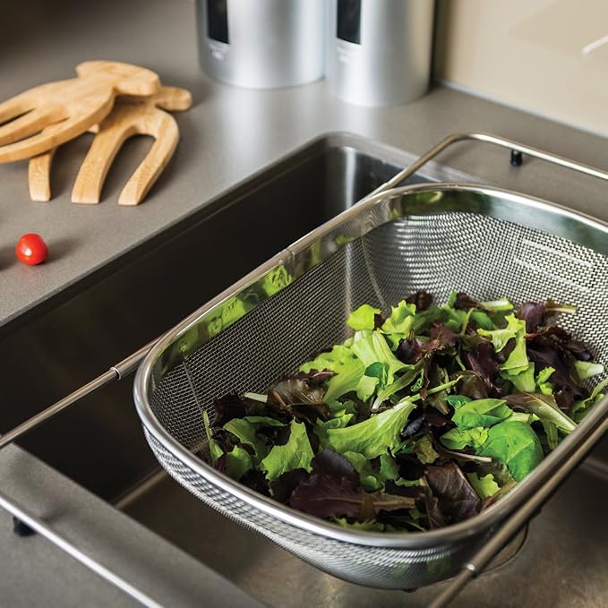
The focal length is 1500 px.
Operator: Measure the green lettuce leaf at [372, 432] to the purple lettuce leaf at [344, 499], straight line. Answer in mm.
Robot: 85mm.
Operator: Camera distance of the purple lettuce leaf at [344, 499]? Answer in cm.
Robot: 89.4cm.
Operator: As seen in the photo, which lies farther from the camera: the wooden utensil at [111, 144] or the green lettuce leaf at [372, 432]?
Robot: The wooden utensil.
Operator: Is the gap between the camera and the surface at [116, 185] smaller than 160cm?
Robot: Yes.
